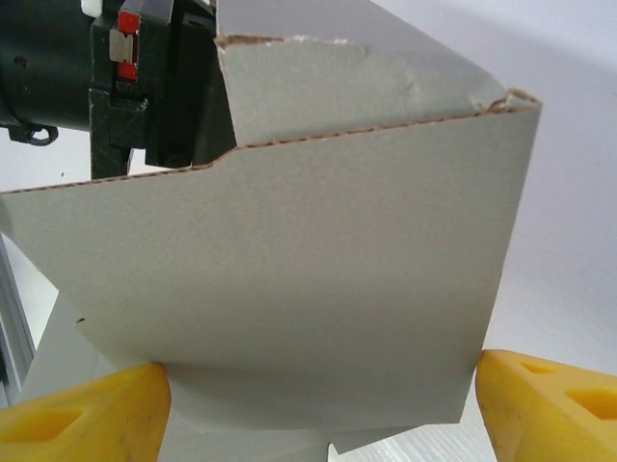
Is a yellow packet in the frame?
No.

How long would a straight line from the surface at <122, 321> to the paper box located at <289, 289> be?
38 millimeters.

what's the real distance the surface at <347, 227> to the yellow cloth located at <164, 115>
Yellow cloth not visible.

